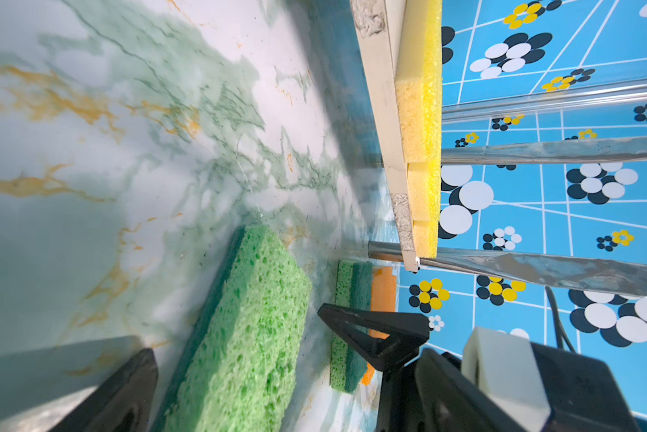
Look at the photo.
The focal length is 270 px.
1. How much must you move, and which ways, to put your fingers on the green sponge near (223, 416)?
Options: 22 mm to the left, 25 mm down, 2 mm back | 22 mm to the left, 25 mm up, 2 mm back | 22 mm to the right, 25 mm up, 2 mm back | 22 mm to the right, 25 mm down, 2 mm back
22 mm to the left, 25 mm down, 2 mm back
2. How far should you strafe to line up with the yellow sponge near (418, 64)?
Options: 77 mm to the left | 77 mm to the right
77 mm to the right
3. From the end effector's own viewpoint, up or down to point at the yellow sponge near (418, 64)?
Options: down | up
up
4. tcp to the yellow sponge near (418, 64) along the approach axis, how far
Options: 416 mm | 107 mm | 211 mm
107 mm
